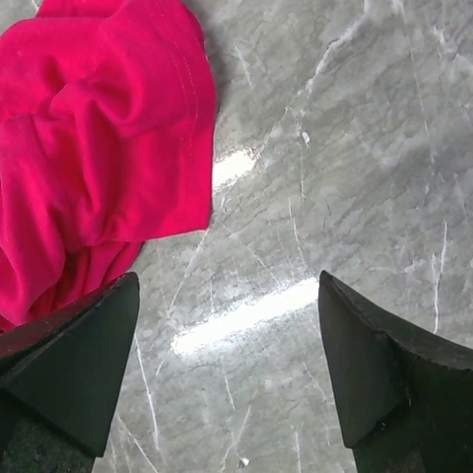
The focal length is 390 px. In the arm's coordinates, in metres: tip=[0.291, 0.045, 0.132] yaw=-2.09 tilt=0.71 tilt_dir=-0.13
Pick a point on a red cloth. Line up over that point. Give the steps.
Red cloth: at (91, 167)
Going straight down, the gripper lands at: (291, 222)
Gap right in the image ~ -0.113 m
Gap up in the image ~ 0.038 m
Image right, in the arm's axes = (cos(yaw), sin(yaw)) = (cos(-2.09), sin(-2.09)) = (-0.496, -0.868)
Image up, in the arm's axes = (-sin(yaw), cos(yaw)) = (0.868, -0.496)
Move = gap right * image right + gap up * image up = -0.113 * (-0.496, -0.868) + 0.038 * (0.868, -0.496) = (0.089, 0.079) m
Goal = tip + move = (0.291, 0.045) + (0.089, 0.079) = (0.380, 0.124) m
Distance to move = sqrt(0.089**2 + 0.079**2) = 0.119 m
Lined up to begin with (within 0.02 m)? 0.119 >= 0.02, so no
